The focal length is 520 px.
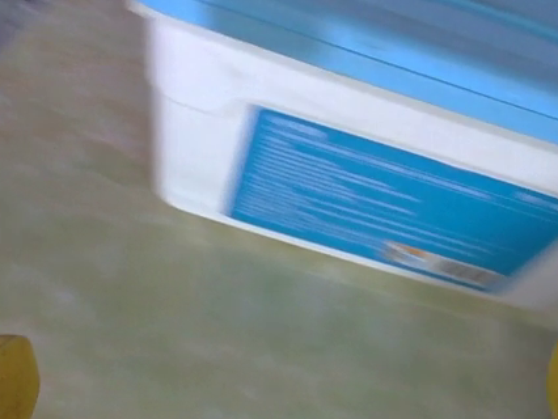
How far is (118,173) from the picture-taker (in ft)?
1.12

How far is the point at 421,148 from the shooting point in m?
0.24

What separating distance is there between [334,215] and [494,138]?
0.351ft

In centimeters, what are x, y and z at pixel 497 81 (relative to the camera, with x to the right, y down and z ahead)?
(8.3, -4.9, 19.1)

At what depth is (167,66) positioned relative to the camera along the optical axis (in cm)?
23.0

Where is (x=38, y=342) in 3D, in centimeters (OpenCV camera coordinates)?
(-12.3, 6.8, 26.9)

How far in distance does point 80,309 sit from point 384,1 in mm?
220

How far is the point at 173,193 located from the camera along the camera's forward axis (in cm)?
31.9

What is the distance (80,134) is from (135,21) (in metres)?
0.14

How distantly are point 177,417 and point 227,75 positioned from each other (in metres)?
0.17

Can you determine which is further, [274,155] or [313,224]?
[313,224]

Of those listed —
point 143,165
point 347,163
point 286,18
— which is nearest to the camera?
point 286,18

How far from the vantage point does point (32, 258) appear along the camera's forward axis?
293 mm

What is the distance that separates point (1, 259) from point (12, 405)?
8.91 inches

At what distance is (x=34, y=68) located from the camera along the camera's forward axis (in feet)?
1.24

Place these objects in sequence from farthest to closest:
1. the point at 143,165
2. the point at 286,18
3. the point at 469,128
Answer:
the point at 143,165
the point at 469,128
the point at 286,18

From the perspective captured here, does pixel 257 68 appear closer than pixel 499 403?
Yes

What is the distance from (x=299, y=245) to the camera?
333 mm

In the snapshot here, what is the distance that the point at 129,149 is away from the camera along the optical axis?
35.5cm

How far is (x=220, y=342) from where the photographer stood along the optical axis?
0.29 metres

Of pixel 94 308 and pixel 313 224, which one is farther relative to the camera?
pixel 313 224

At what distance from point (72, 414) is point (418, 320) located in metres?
0.21

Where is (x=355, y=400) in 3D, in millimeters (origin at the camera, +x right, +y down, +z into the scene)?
(43, 105, 293)
